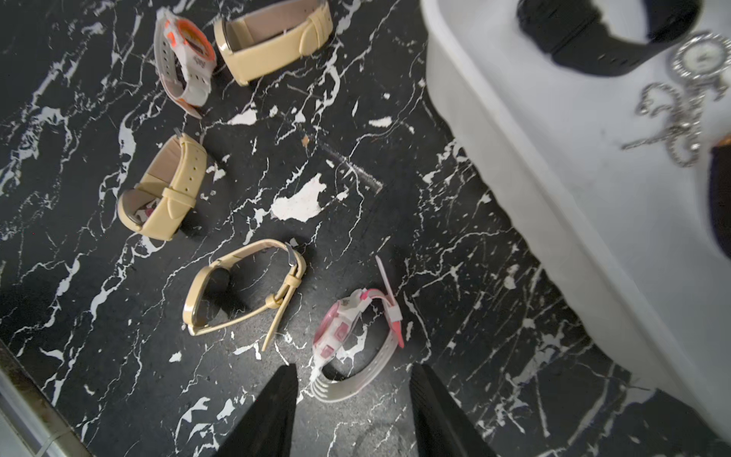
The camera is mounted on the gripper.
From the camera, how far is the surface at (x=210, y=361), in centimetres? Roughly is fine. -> 17 cm.
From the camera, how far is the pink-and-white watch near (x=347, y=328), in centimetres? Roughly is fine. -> 13 cm.
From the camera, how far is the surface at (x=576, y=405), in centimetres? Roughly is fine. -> 14 cm.
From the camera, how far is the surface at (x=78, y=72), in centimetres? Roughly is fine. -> 21 cm.
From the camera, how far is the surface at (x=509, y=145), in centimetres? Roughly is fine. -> 10 cm.
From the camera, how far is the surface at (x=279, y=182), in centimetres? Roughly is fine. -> 18 cm.
